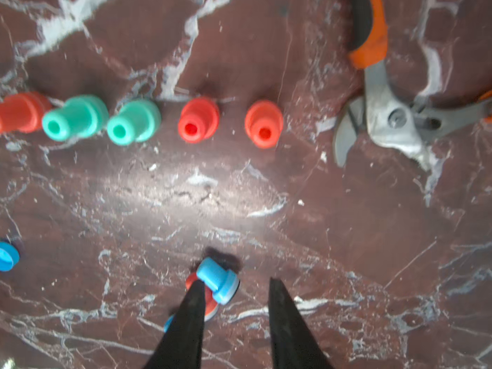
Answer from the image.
I need to point straight at the red cap at [22, 109]. How much left/right, how much up/down? Report lengths in cm. Round it. Don't use digits. Fifteen centimetres to the left; four centimetres up
How far to go forward till I'm level with the red cap at [22, 109]? Report lengths in cm. Round it. Don't use digits. Nine centimetres
how far forward along the approach axis is the blue cap at [1, 255] relative to the finger tips
Report lengths in cm. Round it. Don't use digits. Ten centimetres
Does the blue cap at [1, 255] lie on the left-hand or right-hand side of the gripper? Left
